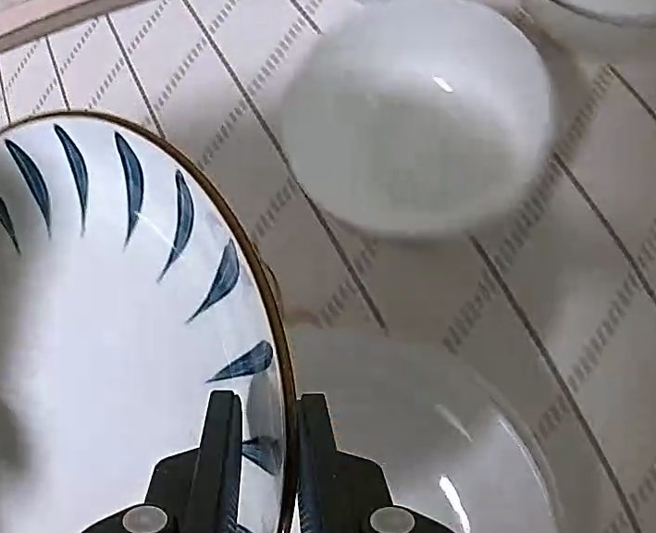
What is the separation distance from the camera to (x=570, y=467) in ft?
0.724

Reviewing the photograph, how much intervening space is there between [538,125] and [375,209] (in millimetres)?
82

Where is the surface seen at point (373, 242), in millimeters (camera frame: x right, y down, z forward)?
(22, -11, 273)

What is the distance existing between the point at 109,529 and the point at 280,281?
0.702 ft

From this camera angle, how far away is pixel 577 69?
0.257m

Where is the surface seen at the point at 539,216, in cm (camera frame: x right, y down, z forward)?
(9.8, -2.2, 25.0)

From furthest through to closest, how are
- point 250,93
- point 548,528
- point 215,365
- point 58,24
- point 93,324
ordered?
point 58,24 > point 250,93 > point 548,528 > point 93,324 > point 215,365

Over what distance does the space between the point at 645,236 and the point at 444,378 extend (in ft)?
0.383

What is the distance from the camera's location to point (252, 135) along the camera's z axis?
0.308 meters

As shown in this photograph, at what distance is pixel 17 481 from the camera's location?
0.567 ft

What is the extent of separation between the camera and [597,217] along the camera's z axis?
241 mm

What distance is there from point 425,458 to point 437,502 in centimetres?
2.1

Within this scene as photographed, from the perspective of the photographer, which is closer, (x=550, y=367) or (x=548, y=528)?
(x=548, y=528)

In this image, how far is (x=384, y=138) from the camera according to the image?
281 millimetres

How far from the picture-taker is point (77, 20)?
1.270 ft

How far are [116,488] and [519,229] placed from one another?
19.9 cm

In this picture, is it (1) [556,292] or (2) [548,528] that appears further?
(1) [556,292]

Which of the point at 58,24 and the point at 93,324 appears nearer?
the point at 93,324

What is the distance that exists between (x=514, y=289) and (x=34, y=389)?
0.201 metres

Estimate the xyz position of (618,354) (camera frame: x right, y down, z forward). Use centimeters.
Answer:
(12.8, 3.8, 22.5)

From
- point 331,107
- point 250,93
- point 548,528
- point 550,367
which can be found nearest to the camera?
point 548,528

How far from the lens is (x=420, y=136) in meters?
0.275

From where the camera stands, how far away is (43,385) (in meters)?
0.174
